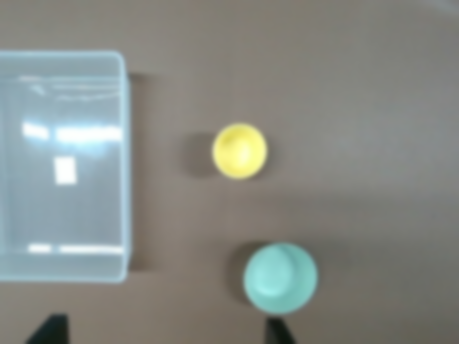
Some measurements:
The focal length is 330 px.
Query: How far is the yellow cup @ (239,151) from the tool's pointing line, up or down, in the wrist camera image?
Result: Up by 124 mm.
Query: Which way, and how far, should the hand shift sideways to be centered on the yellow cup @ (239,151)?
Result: Right by 94 mm.
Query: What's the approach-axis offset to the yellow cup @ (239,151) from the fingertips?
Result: 402 mm.
